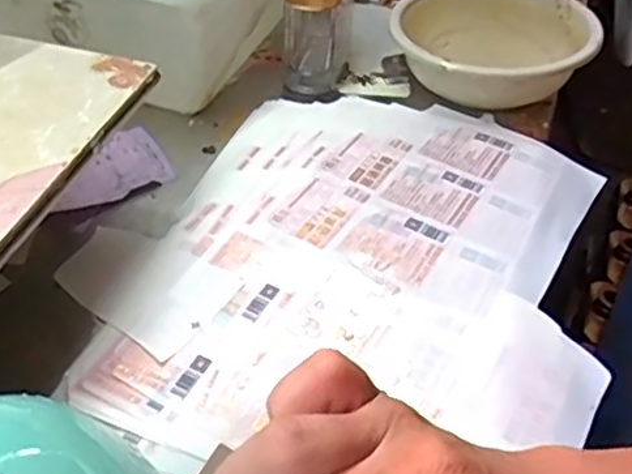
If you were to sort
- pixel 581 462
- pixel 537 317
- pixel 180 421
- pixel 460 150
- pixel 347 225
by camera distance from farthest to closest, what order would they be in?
pixel 460 150 → pixel 347 225 → pixel 537 317 → pixel 180 421 → pixel 581 462

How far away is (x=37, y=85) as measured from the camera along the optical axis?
0.508m

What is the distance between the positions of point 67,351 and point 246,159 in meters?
0.223

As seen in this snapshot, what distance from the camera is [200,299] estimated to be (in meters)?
0.544

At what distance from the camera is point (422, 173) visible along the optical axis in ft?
2.094

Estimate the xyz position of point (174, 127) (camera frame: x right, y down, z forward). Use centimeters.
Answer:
(-13.1, -10.1, 68.0)

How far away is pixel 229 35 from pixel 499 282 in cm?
33.2

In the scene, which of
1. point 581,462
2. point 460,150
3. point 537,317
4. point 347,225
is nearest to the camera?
point 581,462

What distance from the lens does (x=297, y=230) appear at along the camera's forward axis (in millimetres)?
591

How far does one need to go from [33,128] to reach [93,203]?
0.148 m

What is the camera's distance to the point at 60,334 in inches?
20.93

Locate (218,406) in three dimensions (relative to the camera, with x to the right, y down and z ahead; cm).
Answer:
(-6.3, 10.9, 48.5)

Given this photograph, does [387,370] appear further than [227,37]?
No

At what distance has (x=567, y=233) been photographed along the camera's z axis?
597 mm

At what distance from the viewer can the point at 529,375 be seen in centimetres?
50.8

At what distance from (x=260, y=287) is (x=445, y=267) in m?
0.139

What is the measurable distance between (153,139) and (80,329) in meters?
0.202

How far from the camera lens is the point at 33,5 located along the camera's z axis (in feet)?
2.141

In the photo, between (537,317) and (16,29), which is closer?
(537,317)

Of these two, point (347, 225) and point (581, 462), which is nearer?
point (581, 462)

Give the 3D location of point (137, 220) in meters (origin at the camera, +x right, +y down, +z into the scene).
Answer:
(-0.145, -0.014, 0.600)

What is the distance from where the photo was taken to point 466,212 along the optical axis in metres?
0.607

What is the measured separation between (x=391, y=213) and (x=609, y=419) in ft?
1.474
